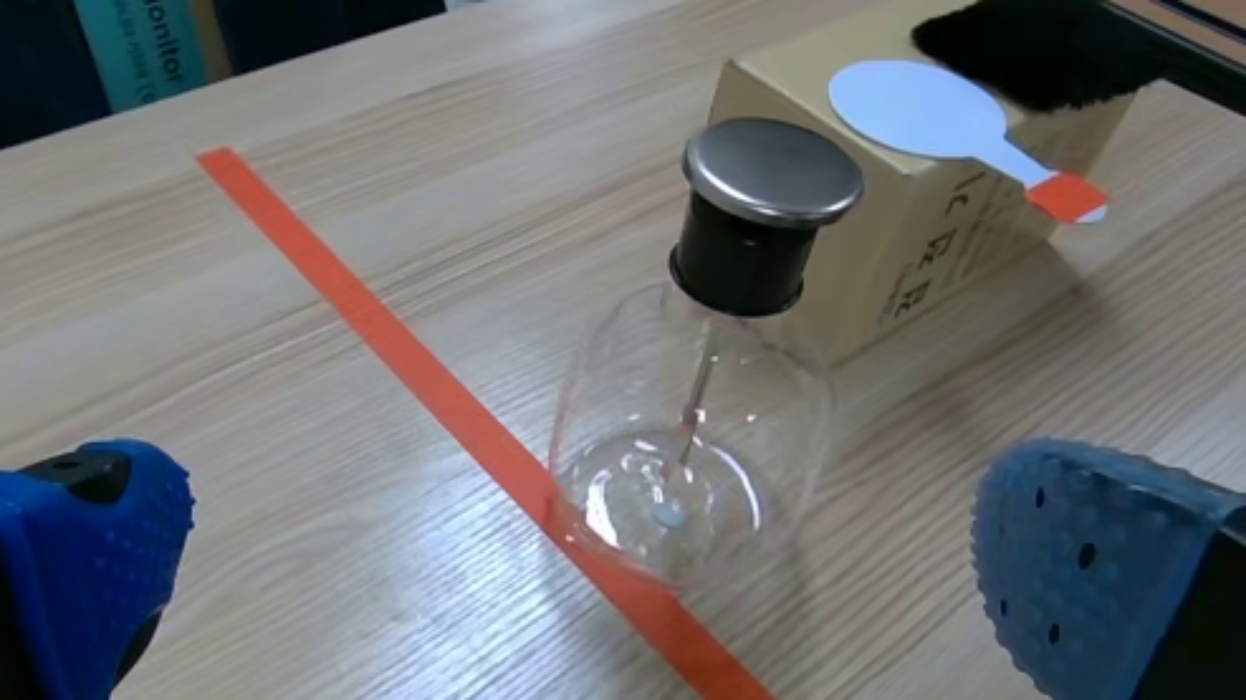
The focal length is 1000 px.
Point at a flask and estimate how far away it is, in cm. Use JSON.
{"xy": [691, 420], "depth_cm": 31.8}
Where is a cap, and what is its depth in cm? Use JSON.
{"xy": [769, 180], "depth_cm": 26.3}
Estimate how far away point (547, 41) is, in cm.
60.9
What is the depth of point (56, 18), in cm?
55.5
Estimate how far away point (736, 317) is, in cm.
29.3
